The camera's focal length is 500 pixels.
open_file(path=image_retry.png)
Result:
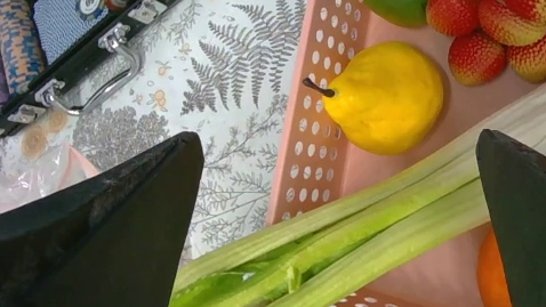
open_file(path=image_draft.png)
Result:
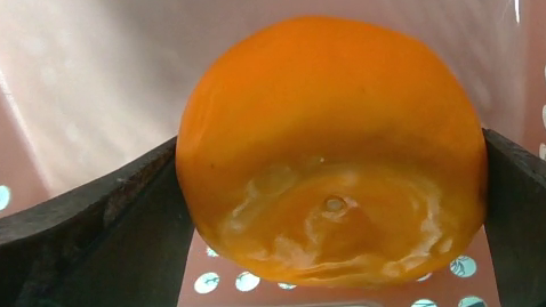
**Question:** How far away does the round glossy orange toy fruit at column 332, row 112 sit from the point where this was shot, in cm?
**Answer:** Approximately 11 cm

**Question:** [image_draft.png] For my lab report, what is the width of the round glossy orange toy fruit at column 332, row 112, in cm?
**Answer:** Approximately 7 cm

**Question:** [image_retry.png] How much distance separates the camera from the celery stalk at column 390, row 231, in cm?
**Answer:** Approximately 27 cm

